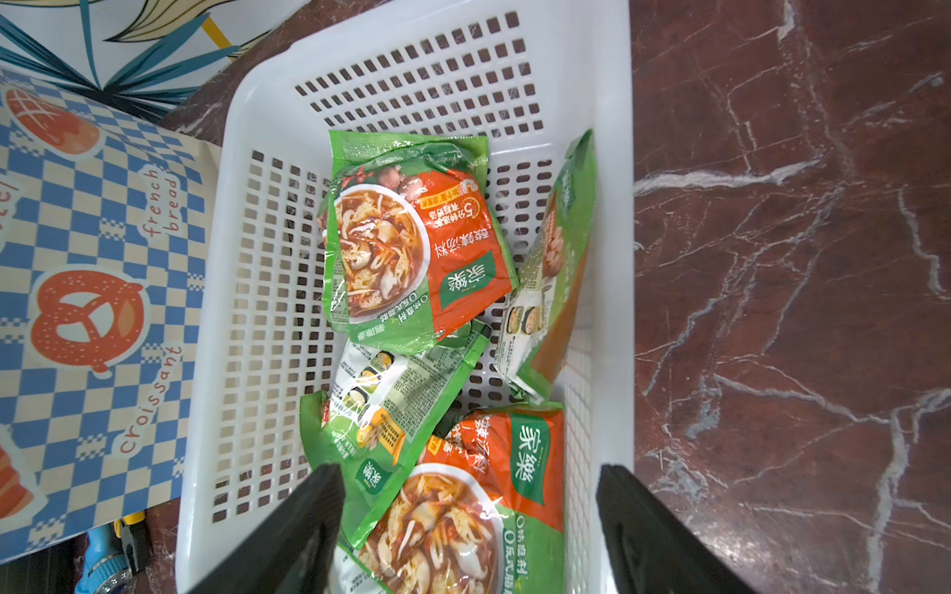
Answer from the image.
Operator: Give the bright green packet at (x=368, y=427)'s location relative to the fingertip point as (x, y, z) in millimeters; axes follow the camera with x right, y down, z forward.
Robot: -78, 48, 166
